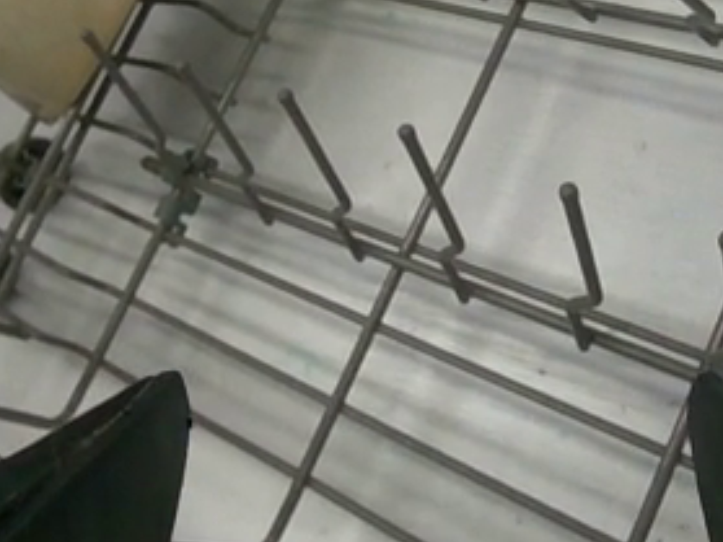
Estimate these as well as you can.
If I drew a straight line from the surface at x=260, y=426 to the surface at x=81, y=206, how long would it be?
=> 13.8 centimetres
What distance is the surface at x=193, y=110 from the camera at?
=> 42.0 centimetres
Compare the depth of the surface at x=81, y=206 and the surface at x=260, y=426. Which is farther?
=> The surface at x=81, y=206
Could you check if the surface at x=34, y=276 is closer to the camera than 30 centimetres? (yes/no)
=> No
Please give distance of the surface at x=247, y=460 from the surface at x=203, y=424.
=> 2.3 centimetres
